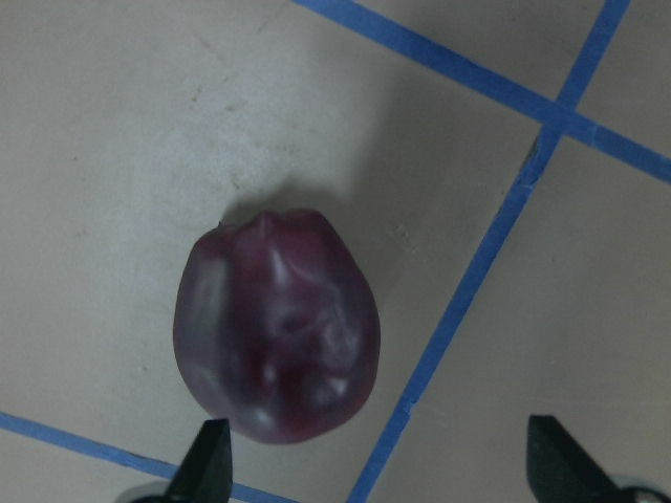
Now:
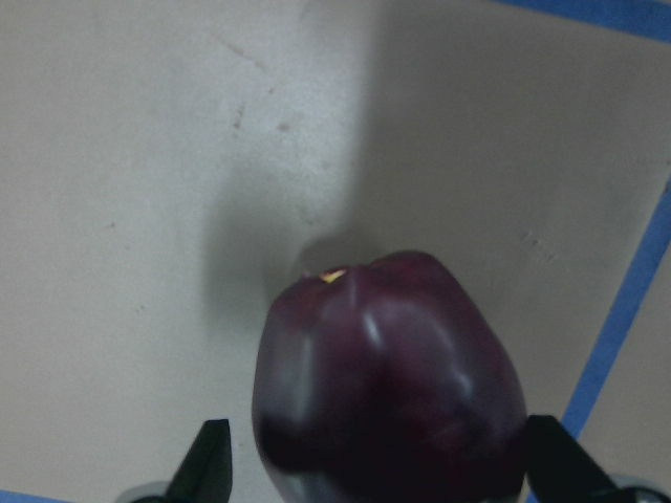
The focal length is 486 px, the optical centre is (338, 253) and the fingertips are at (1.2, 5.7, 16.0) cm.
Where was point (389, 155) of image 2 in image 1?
[306, 147]
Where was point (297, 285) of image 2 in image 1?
[219, 227]
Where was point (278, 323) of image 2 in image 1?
[201, 253]
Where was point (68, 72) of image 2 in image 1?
[68, 30]
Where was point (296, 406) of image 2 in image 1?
[209, 313]
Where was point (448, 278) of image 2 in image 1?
[333, 231]
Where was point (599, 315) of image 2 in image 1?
[444, 300]
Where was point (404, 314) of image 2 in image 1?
[299, 248]
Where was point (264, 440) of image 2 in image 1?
[180, 341]
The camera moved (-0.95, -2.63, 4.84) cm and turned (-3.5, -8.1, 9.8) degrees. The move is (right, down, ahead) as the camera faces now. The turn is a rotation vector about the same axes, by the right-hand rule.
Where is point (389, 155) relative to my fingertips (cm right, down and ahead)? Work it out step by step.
In image 1: (306, 147)
Lens distortion: small
Corrected for the turn = (306, 147) rotated by (3.5, 8.1, -9.8) degrees = (354, 117)
Disparity in y = 117 − 155 = -38 px
Pixels from centre = 117 − 253 = -136 px
Depth = (focal length × move down − pixels from centre × move ahead) / disparity = (486 × (-2.63) − (-136) × 4.84) / (-38) = (-1278.18 − (-658.24)) / (-38) = -619.94 / (-38) = 16.3 cm
Right of the camera = (x − centre x) × depth / focal length = (389 − 338) × 16.3 / 486 = 1.7 cm
Down from the camera = (y − centre y) × depth / focal length = (155 − 253) × 16.3 / 486 = -3.3 cm
From the fingertips = (right, down, depth) − fingertips = (1.7, -3.3, 16.3) − (1.2, 5.7, 16.0) = (0.5, -9.0, 0.3) cm
If I closed now, would that point be between the fingertips? no
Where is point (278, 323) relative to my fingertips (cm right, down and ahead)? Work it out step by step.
In image 1: (201, 253)
Lens distortion: small
Corrected for the turn = (201, 253) rotated by (3.5, 8.1, -9.8) degrees = (272, 241)
Disparity in y = 241 − 323 = -82 px
Pixels from centre = 241 − 253 = -12 px
Depth = (focal length × move down − pixels from centre × move ahead) / disparity = (486 × (-2.63) − (-12) × 4.84) / (-82) = (-1278.18 − (-58.08)) / (-82) = -1220.1 / (-82) = 14.9 cm
Right of the camera = (x − centre x) × depth / focal length = (278 − 338) × 14.9 / 486 = -1.8 cm
Down from the camera = (y − centre y) × depth / focal length = (323 − 253) × 14.9 / 486 = 2.1 cm
From the fingertips = (right, down, depth) − fingertips = (-1.8, 2.1, 14.9) − (1.2, 5.7, 16.0) = (-3.0, -3.6, -1.1) cm
If I closed now, would that point be between the fingertips? no
